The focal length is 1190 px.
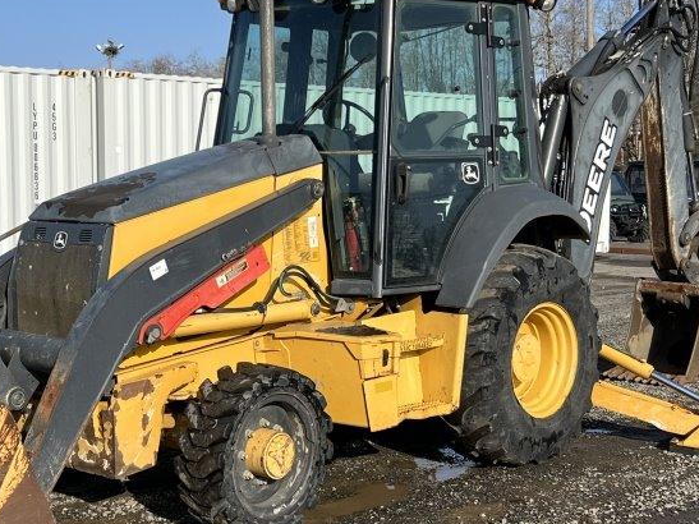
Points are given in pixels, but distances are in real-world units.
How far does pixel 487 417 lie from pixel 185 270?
6.15 feet

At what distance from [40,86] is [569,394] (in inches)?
375

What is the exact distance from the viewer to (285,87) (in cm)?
612

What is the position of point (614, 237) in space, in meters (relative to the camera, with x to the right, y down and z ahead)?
(5.66, -0.53, 26.20)

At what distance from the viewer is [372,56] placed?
19.2 feet

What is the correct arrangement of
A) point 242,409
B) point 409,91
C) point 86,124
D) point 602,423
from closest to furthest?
point 242,409
point 409,91
point 602,423
point 86,124

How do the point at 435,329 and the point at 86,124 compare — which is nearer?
the point at 435,329

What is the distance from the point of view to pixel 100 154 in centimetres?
1495

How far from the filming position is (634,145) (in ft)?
122

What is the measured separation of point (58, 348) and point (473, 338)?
217 cm

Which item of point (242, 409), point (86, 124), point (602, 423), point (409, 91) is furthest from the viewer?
point (86, 124)

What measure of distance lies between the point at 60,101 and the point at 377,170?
31.5 feet

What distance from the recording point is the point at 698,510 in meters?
6.03

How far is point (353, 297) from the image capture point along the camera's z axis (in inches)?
235

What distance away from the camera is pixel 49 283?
5238 mm

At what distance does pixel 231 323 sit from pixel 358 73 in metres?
1.40

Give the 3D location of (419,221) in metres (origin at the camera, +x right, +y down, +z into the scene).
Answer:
(0.35, -0.20, 6.05)

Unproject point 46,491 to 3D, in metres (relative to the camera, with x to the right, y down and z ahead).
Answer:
(-1.18, 0.89, 4.56)

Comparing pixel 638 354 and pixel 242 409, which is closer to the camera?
pixel 242 409

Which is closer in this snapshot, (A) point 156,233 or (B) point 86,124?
(A) point 156,233

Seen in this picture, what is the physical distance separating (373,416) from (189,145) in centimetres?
1070

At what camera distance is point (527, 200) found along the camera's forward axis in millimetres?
6449

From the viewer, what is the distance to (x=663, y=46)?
795 cm
